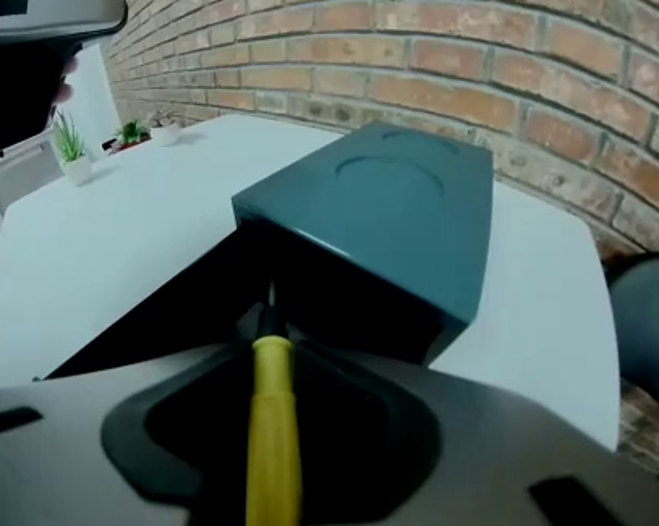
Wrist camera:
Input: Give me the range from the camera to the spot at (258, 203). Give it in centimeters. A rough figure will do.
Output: 14 cm
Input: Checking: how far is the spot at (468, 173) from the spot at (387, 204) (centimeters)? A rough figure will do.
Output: 9 cm
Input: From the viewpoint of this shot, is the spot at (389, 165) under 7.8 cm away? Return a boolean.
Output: False
